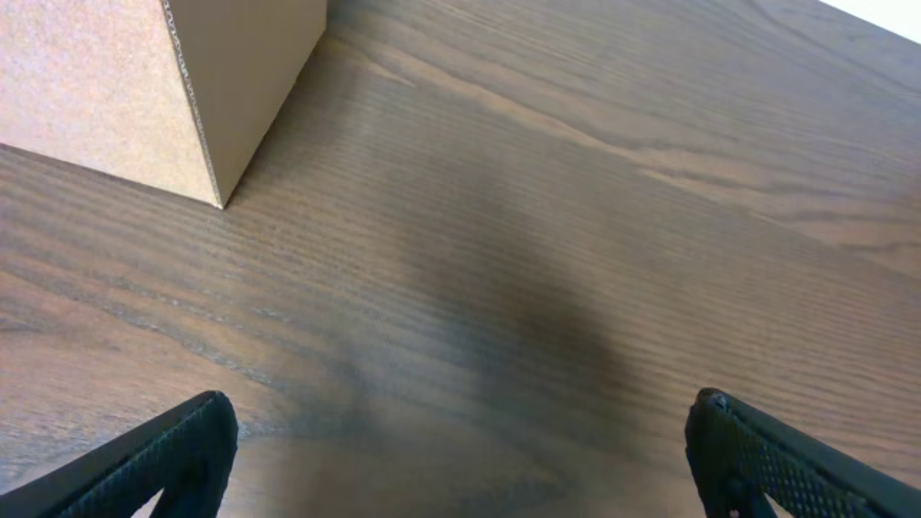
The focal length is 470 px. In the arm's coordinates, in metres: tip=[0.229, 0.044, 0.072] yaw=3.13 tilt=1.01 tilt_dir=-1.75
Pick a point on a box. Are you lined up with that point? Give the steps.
Box: pixel (146, 81)
Going straight down, the gripper lands at: (397, 478)
Gap right in the image ≈ -0.094 m
Gap up in the image ≈ 0.099 m
Image right, in the arm's axes = (cos(yaw), sin(yaw)) = (cos(3.13), sin(3.13)) = (-1.000, 0.012)
Image up, in the arm's axes = (-sin(yaw), cos(yaw)) = (-0.012, -1.000)
Move = gap right × image right + gap up × image up = -0.094 × (-1.000, 0.012) + 0.099 × (-0.012, -1.000) = (0.093, -0.100) m
Target = tip + move = (0.229, 0.044) + (0.093, -0.100) = (0.322, -0.056) m
Distance to move = √(0.093² + (-0.100)²) = 0.137 m
Lined up (within 0.02 m)? 0.137 ≥ 0.02, so no
